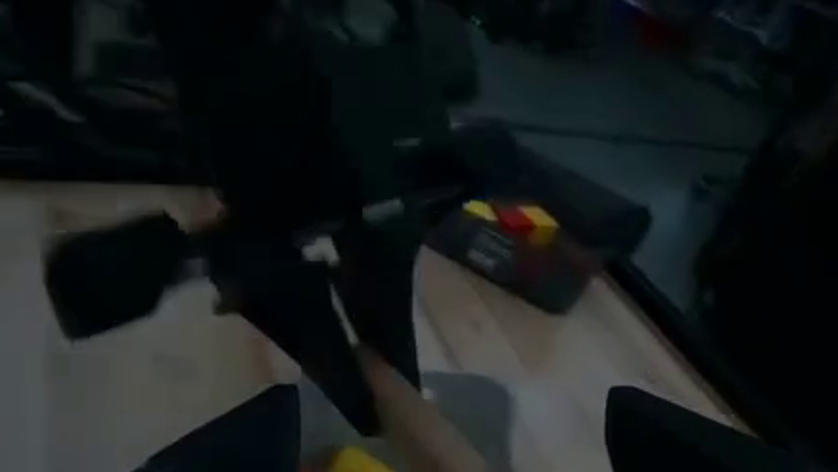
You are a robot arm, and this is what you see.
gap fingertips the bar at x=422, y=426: 3.5 inches.
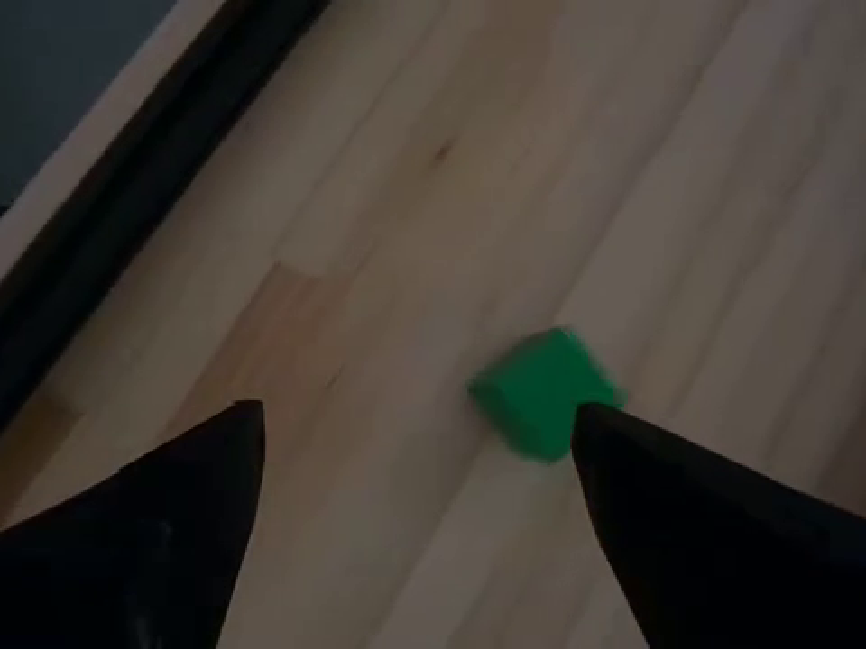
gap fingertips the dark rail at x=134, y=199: 4.7 inches.
